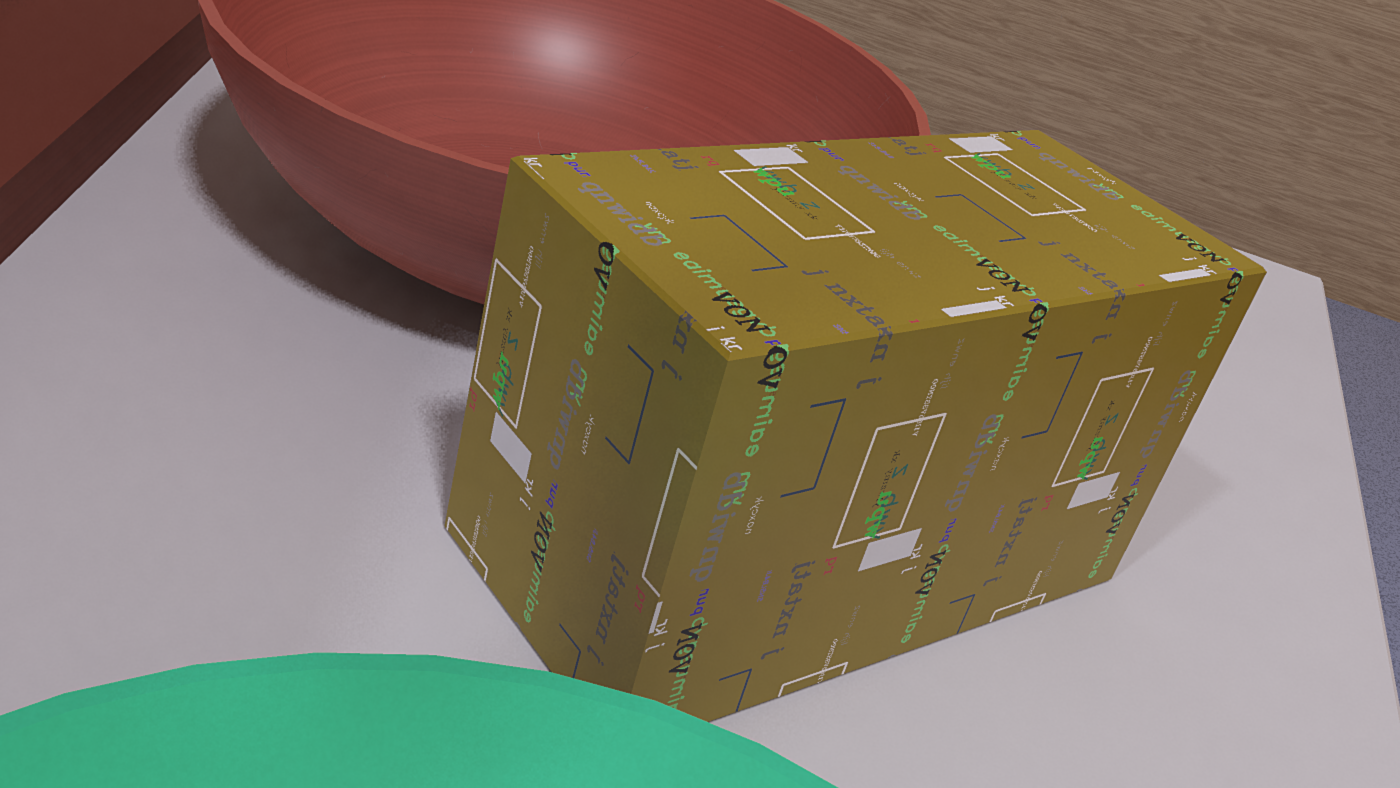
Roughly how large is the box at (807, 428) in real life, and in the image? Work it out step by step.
Actual size ~ 14.2 cm
Opposite edges: (459, 446), (1196, 409)
Apparent size = sqrt((1196 - 459)**2 + (446 - 409)**2) = 738 px
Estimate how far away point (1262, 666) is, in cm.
28.8
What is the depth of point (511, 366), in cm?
23.3
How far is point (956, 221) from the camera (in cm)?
24.4
